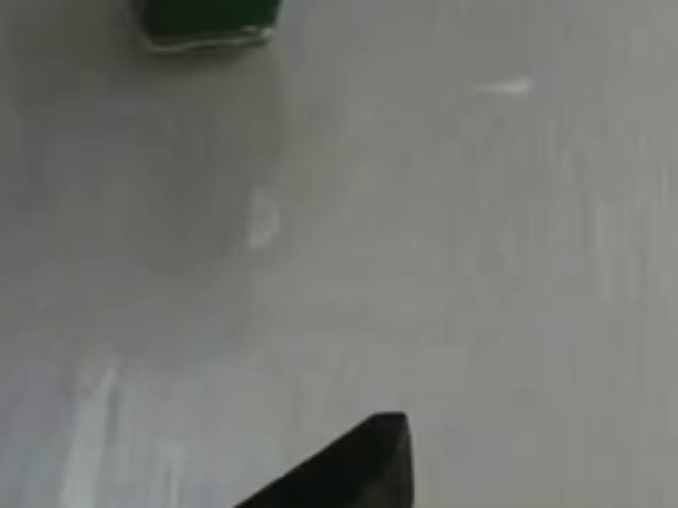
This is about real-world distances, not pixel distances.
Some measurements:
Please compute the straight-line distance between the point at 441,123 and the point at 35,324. about 5.6 inches
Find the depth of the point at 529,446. about 11.6 inches
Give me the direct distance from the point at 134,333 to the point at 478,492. about 4.5 inches
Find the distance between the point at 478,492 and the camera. about 11.3 inches
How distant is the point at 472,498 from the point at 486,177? about 4.3 inches
